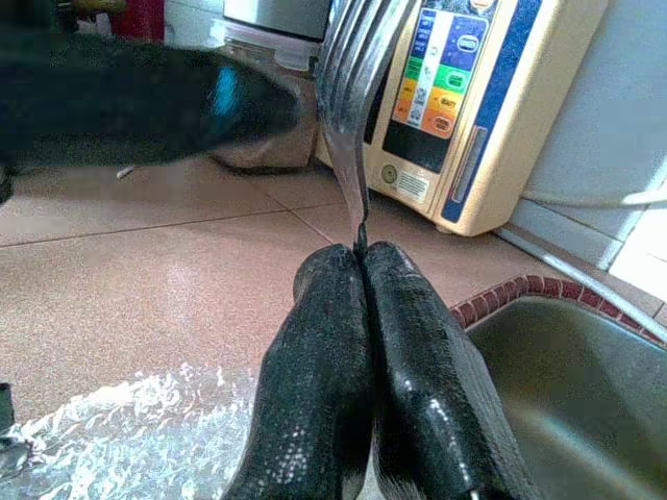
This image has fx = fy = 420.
The range from the camera to the fork @ (352, 73) is 8.8 cm.
The segment joining pixel (178, 277) and the fork @ (352, 73) has a length of 21.9 cm.
The z-distance from the camera to pixel (108, 234) is 30.0 cm.
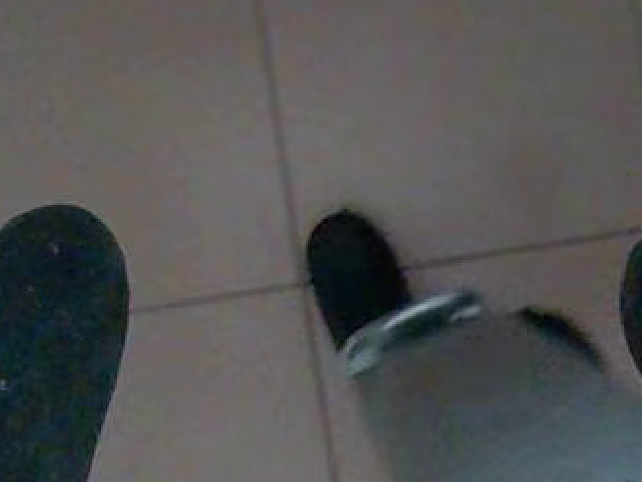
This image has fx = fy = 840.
The range from the camera to pixel (269, 173) is 65.6 cm.
The segment joining pixel (302, 413) and pixel (392, 323) has a length of 37.7 cm.
The z-distance from the camera to pixel (407, 232) is 65.9 cm.
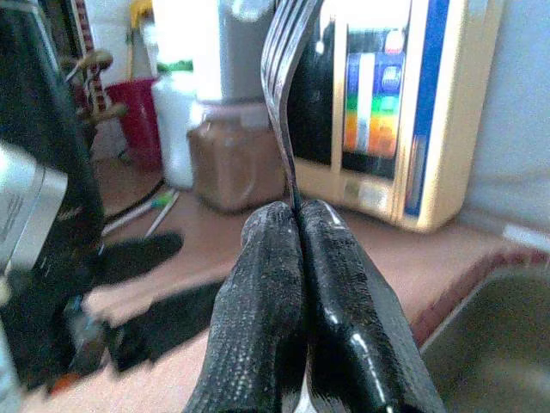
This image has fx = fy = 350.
The range from the camera to pixel (430, 50) is 31.4 cm.
The segment joining pixel (71, 290) and pixel (147, 332) has a length of 4.6 cm.
The z-distance from the camera to pixel (422, 168) is 34.9 cm.
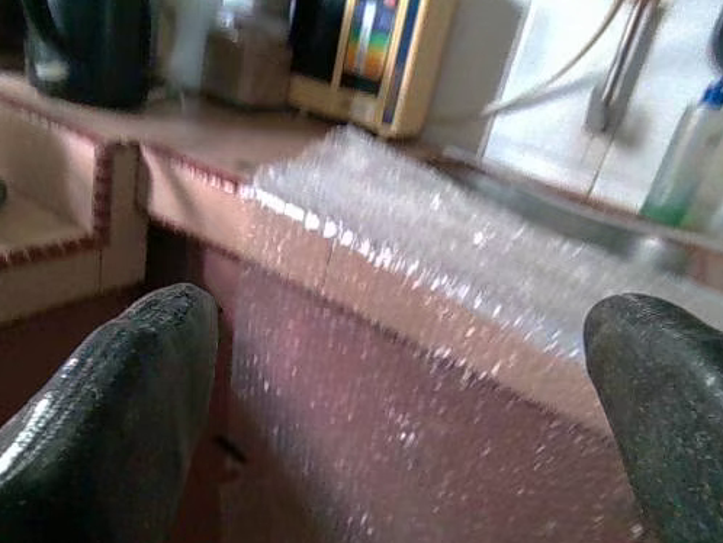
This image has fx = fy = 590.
The range from the camera to the bubble wrap sheet @ (465, 269) is 49.5 cm.
The segment joining pixel (687, 41) and the bubble wrap sheet @ (465, 269) has a length of 62.2 cm.
The z-distance from the camera to pixel (687, 41) is 85.1 cm.
